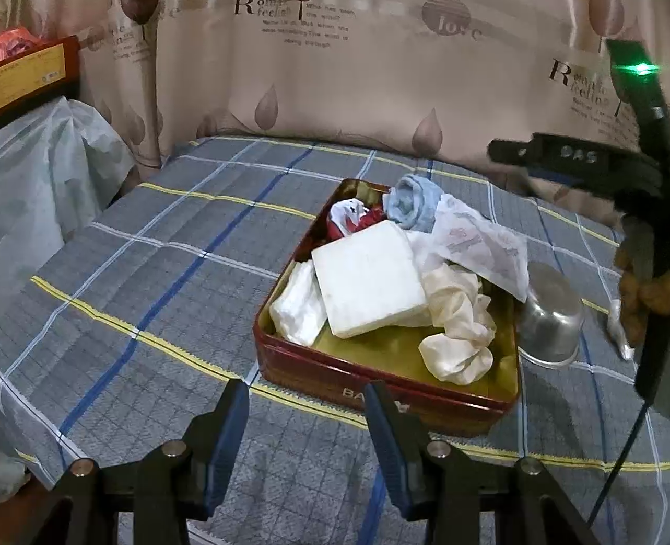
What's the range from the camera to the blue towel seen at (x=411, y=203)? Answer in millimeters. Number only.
276
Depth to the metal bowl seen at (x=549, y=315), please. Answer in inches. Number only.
9.5
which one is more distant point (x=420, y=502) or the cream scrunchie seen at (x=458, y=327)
cream scrunchie seen at (x=458, y=327)
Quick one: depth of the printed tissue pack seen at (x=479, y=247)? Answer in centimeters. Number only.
24.1
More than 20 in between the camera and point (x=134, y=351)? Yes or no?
No
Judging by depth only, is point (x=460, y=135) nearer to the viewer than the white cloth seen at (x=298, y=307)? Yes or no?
No
